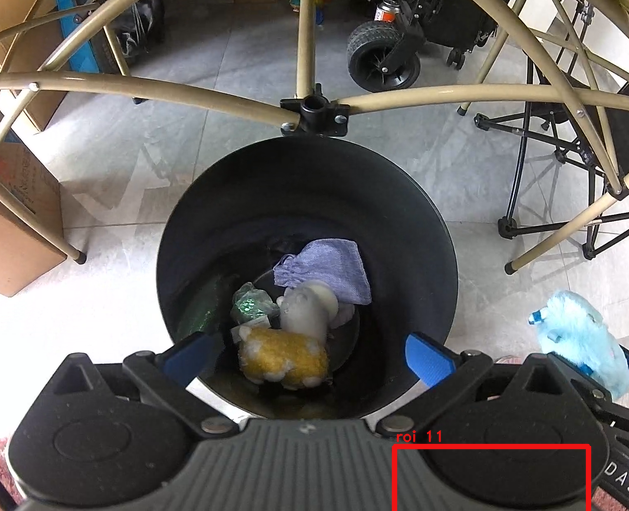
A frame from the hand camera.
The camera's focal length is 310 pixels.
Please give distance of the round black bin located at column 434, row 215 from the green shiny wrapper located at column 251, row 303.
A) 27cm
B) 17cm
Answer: A
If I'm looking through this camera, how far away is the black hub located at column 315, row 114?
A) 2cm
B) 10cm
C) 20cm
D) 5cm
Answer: C
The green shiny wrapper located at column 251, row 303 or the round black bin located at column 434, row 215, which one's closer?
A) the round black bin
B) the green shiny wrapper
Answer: A
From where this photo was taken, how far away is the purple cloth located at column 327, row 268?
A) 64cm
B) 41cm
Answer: B
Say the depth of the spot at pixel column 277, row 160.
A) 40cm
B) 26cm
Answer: B
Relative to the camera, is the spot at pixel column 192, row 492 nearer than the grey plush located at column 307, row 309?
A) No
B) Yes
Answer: B
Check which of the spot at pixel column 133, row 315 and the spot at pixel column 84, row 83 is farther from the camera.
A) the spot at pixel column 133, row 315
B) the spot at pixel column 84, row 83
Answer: A
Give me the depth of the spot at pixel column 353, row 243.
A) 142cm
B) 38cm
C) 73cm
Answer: B
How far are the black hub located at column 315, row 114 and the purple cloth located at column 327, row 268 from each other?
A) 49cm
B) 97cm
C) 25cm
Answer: C
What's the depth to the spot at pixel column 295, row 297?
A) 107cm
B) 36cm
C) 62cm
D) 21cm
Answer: B
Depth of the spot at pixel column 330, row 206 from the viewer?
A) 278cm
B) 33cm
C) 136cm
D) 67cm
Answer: B
